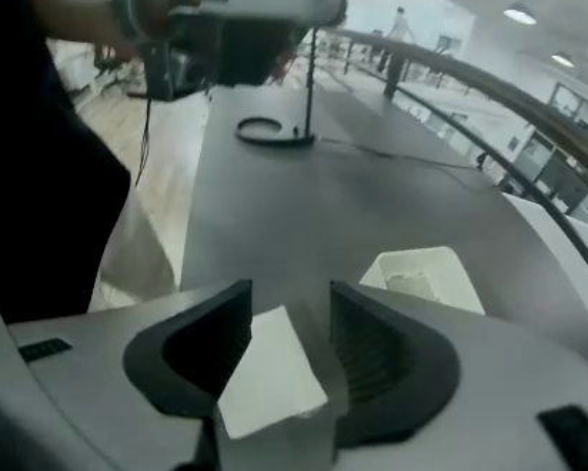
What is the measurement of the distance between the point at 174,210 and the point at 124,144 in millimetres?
1335

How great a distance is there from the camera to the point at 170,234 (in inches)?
54.02

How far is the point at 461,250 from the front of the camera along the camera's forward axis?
38.0cm

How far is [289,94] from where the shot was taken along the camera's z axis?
81.6 centimetres

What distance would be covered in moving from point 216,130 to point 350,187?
42.4cm

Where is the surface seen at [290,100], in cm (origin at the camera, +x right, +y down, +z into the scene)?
(-1.2, -54.8, 76.8)

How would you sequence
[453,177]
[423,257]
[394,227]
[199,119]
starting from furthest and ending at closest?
[199,119]
[453,177]
[394,227]
[423,257]

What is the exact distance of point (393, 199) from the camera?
1.482ft

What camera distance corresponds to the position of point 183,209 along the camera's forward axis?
1515 mm

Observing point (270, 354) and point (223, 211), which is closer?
point (270, 354)

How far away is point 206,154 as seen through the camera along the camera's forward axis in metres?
0.487

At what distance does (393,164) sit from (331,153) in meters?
0.173

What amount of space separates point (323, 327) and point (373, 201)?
0.276 metres

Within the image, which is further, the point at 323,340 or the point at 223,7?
the point at 323,340

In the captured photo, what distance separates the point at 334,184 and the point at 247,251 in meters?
0.245

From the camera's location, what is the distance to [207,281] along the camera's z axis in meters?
0.307

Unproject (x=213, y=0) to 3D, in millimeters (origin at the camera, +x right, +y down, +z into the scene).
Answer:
(-47, -133, 73)

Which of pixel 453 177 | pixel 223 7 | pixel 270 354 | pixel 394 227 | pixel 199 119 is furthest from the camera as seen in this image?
pixel 199 119

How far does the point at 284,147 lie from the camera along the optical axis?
538 mm

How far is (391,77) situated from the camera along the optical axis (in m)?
0.963

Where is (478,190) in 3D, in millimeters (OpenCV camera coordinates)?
(535, -101, 510)

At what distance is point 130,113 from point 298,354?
145.86 inches

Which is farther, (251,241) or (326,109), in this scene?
(326,109)
